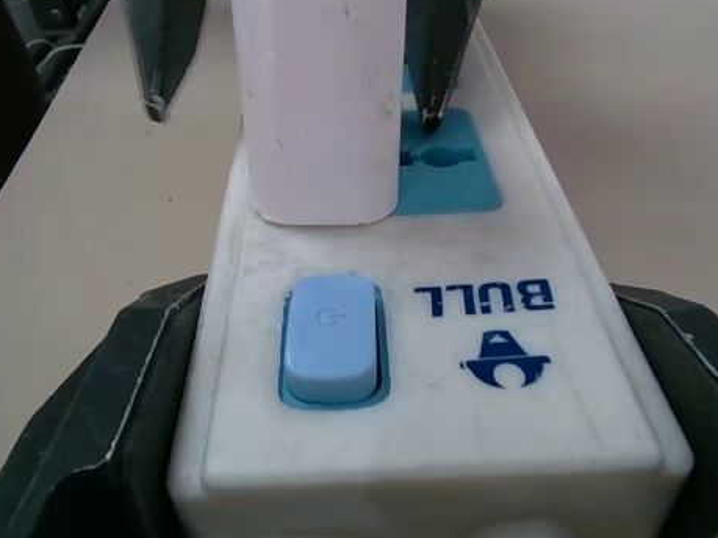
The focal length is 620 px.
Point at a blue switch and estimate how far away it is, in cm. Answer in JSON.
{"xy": [329, 355], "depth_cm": 7.2}
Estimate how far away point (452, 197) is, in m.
0.099
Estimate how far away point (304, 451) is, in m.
0.066
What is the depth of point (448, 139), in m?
0.110
